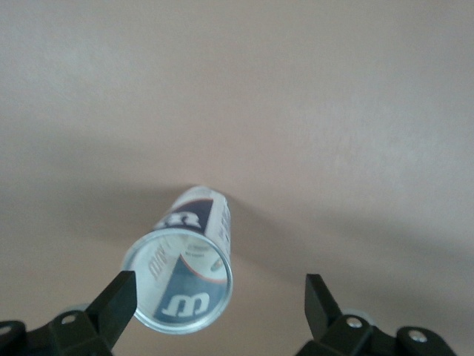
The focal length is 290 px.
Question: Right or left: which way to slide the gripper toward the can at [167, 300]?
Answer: Left

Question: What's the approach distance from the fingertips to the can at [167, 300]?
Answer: 2.5 in

